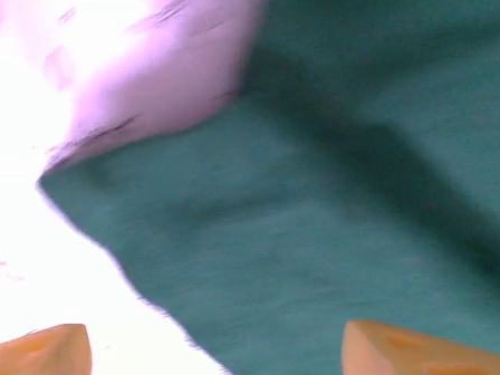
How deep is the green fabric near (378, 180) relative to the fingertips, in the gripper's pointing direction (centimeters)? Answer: 5.5 cm
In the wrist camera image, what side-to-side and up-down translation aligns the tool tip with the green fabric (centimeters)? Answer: right: 5.2 cm, up: 1.2 cm
